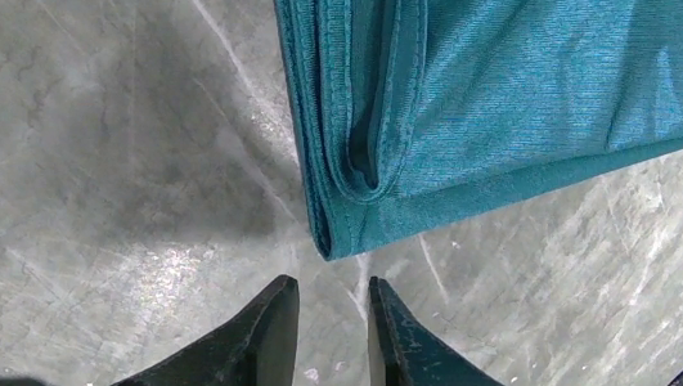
**How far is pixel (543, 350) located from pixel (148, 46)? (Unit: mm) A rough figure will do.**
204

**How far is pixel (272, 45) located from pixel (450, 188)? (Unit: mm) A rough figure will do.**
71

**How far is pixel (413, 9) located from pixel (511, 147)? (Unit: mm) A rough figure will do.**
57

**How far does pixel (148, 46) lie from the point of view of this shot? (Unit: mm) A rough figure will do.**
130

**What's the range from the camera to pixel (585, 80)? (Unit: mm) A rough figure will do.**
177

**What's the distance to pixel (511, 147) from the camera position? (Unit: mm) A rough figure will do.**
173

